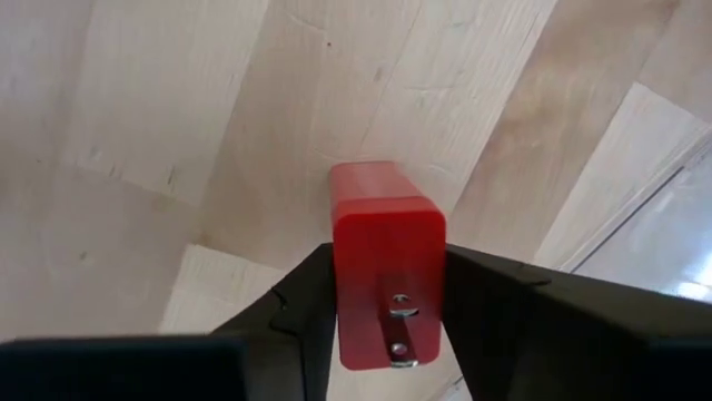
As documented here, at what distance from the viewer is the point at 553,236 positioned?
162 mm

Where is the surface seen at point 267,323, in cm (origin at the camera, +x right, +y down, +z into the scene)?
(-1.4, 2.0, 6.0)

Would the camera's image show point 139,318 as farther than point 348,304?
Yes

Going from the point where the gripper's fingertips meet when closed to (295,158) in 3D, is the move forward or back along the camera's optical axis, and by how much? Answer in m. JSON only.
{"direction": "forward", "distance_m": 0.023}

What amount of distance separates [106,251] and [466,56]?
149 millimetres

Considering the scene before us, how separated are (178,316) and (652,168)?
212 mm

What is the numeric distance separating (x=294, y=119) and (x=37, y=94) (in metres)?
0.08

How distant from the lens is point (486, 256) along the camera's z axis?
3.47 inches

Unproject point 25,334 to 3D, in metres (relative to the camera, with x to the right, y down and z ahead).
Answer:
(-0.124, 0.050, 0.135)

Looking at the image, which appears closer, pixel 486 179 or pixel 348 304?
pixel 348 304

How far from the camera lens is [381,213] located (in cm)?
8.8

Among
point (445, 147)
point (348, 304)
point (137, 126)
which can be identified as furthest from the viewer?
point (445, 147)

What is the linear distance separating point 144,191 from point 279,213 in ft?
0.16

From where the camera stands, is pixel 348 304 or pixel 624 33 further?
pixel 624 33

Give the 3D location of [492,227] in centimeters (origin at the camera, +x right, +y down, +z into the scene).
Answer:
(5.9, 1.2, 15.5)

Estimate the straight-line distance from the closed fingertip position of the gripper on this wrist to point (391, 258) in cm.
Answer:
1.9

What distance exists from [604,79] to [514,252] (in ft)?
0.26

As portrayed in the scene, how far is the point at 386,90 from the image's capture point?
13.1 centimetres

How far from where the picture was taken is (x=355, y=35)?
12.3 centimetres

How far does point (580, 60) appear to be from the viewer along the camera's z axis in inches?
5.47

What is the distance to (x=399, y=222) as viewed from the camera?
8.9cm

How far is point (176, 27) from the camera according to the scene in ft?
0.37

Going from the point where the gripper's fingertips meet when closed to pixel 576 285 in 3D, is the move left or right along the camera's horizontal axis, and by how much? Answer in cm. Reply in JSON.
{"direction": "right", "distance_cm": 2.9}

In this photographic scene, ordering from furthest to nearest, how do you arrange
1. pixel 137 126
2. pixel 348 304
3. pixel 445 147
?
pixel 445 147 → pixel 137 126 → pixel 348 304

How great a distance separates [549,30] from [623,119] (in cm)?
5.2

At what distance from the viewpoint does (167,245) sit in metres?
0.13

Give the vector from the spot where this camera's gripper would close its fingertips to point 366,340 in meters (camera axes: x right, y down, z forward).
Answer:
(-0.007, 0.018, -0.013)
